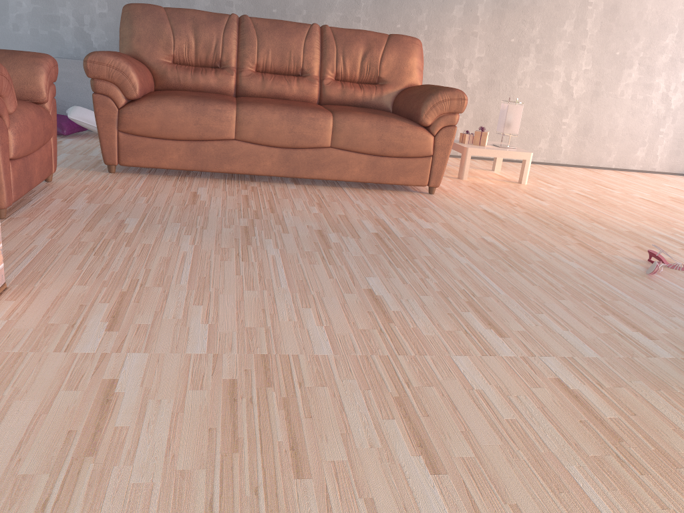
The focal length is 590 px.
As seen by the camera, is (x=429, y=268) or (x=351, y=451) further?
(x=429, y=268)

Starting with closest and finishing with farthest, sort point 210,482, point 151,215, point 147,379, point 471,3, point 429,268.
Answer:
point 210,482 < point 147,379 < point 429,268 < point 151,215 < point 471,3

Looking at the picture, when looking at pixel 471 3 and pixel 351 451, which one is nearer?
pixel 351 451

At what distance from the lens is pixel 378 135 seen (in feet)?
11.6

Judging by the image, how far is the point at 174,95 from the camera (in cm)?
340

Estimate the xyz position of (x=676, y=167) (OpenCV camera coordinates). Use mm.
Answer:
(3361, -890, 5954)

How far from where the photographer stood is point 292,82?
394 cm

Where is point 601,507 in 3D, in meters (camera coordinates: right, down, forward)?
(0.49, 0.47, 1.11)

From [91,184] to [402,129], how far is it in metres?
1.77

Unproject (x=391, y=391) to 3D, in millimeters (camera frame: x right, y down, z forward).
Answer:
(118, 326, 1427)

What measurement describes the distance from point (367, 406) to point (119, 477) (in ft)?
1.80

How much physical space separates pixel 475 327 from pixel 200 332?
2.73ft

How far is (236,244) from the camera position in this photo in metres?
2.37

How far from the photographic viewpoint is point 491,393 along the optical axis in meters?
1.47

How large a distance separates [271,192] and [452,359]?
6.45ft

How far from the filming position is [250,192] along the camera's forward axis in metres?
3.27

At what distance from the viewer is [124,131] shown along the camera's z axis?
328 centimetres

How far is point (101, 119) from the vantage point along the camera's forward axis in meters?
3.24

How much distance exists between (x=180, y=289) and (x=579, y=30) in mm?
4835

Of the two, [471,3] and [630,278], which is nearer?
[630,278]

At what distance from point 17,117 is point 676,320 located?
2.65 meters

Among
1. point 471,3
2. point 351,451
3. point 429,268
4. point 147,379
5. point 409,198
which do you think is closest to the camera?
point 351,451

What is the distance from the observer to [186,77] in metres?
3.80
